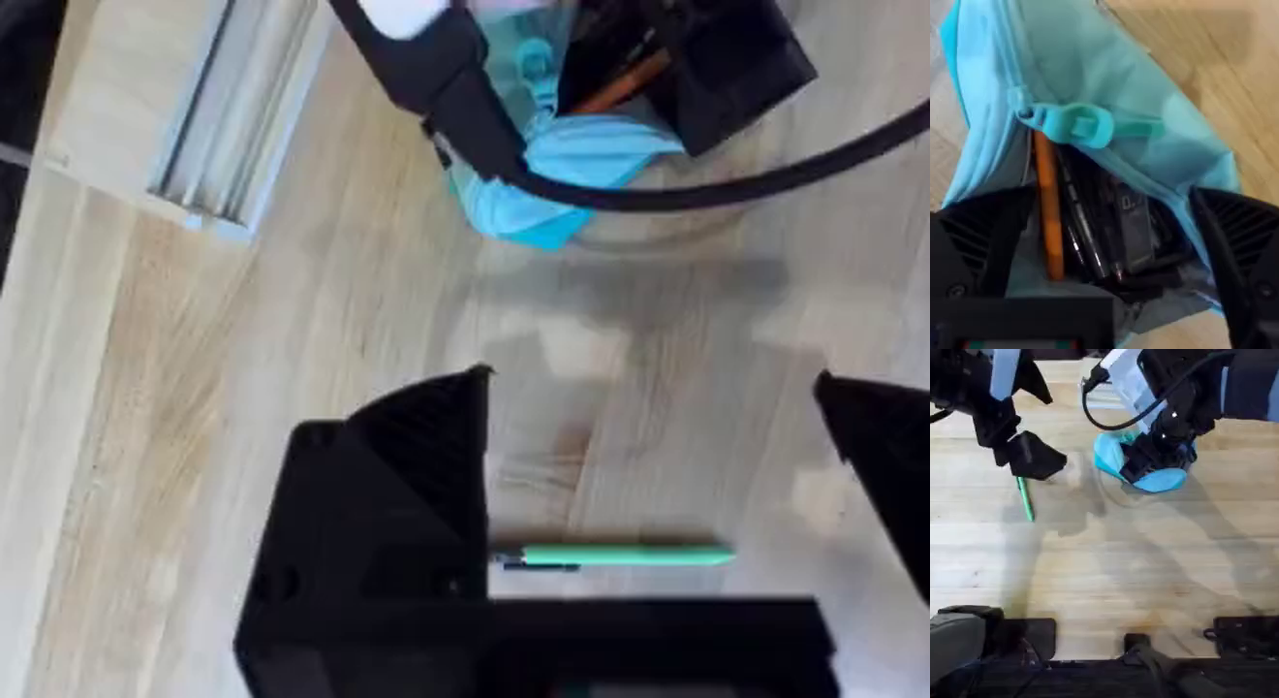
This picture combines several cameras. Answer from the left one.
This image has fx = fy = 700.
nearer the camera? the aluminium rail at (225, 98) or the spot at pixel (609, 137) the spot at pixel (609, 137)
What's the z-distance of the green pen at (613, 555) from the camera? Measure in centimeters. 39.7 cm
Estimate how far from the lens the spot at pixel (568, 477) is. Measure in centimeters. 40.7 cm
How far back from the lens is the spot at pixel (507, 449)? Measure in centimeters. 41.5 cm
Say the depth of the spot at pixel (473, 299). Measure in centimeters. 42.0 cm
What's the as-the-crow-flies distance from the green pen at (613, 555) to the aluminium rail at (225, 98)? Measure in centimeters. 34.6 cm
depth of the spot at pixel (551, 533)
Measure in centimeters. 40.9 cm
